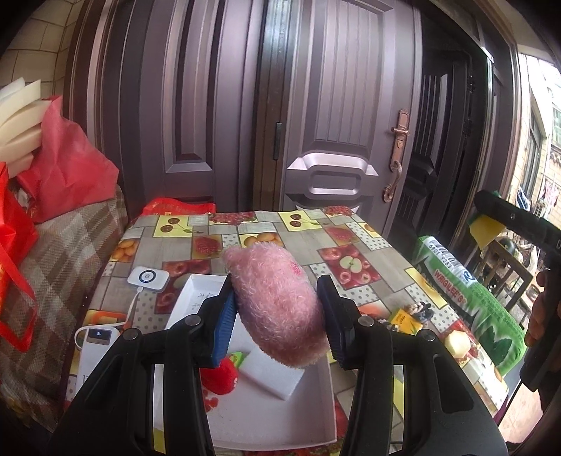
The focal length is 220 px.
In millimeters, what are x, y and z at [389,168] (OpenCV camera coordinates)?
(622, -336, 1052)

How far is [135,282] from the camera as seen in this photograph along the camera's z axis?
38.8 centimetres

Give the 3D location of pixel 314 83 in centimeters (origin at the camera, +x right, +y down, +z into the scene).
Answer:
(16.3, -63.1, 77.4)

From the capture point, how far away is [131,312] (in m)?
0.34

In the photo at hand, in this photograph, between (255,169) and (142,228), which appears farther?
(255,169)

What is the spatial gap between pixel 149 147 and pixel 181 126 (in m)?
0.17

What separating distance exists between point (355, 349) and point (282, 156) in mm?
788

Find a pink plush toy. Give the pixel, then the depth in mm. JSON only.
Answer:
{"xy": [277, 301], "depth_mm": 90}

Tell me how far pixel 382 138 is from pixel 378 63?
0.41 m

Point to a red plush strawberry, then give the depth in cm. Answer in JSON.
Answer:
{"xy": [221, 375], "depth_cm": 22.1}

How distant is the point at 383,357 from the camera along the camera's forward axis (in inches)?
2.07

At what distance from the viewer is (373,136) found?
94.8cm

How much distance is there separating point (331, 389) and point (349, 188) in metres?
0.99

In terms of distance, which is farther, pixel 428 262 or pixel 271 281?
pixel 428 262

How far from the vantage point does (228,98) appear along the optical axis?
2.391 ft

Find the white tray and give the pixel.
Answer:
(280, 421)

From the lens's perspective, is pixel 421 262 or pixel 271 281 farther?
pixel 421 262

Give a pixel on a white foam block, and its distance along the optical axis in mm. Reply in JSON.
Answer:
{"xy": [273, 375], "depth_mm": 264}

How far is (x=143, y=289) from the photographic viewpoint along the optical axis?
392 millimetres

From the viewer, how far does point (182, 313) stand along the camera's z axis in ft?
1.13

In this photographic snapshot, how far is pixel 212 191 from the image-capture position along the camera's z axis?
36.41 inches
